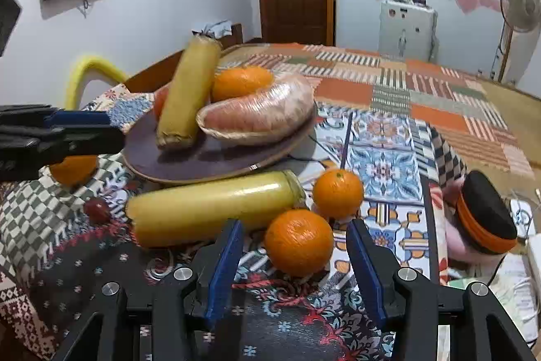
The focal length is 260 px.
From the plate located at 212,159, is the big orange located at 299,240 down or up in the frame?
Down

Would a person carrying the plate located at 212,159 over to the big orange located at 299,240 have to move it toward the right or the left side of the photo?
Right

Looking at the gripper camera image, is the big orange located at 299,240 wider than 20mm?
Yep

